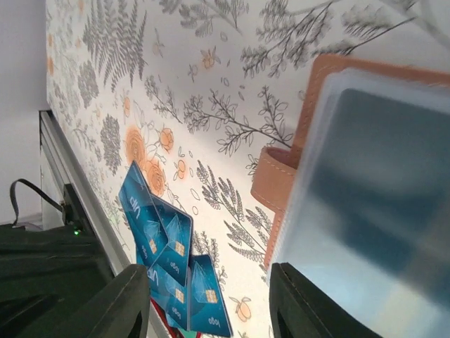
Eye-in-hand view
<question>What left-right shift would put the TCP in line with the blue VIP card near 149,232?</question>
<answer>left: 2.2 inches</answer>
<question>From the tips of the fingers, how far forward along the approach axis is the blue VIP card near 149,232?</question>
<answer>about 5.4 inches</answer>
